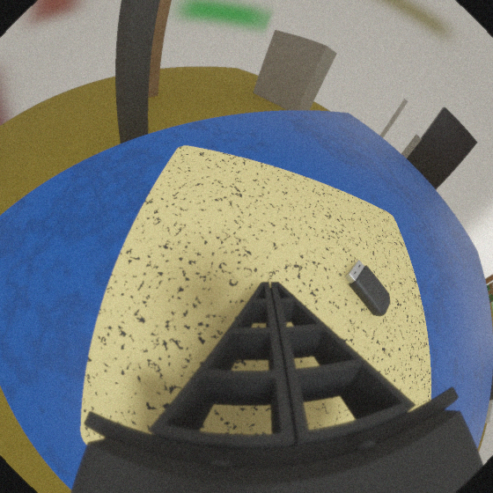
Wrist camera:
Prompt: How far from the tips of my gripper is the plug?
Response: 82 mm

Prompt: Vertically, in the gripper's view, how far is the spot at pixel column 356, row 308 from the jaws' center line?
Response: down by 29 mm

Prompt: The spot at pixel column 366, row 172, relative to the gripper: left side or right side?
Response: right

